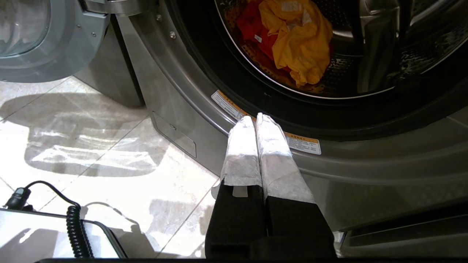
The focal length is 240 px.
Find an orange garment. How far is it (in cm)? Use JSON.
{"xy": [293, 19], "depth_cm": 60.1}
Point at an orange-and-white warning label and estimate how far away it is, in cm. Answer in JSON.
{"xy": [301, 143], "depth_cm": 44.8}
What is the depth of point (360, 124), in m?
0.37
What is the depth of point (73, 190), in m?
0.68
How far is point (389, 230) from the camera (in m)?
0.50
